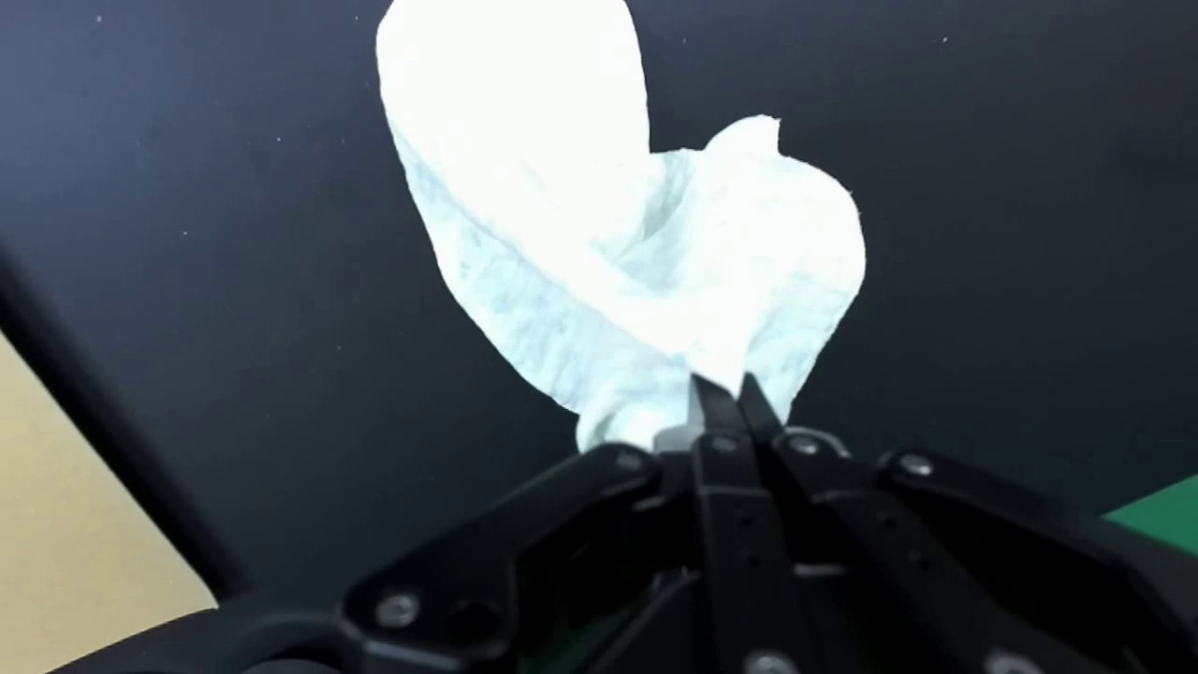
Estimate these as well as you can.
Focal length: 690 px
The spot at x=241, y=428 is 0.0 cm above the table.
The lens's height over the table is 35.2 cm.
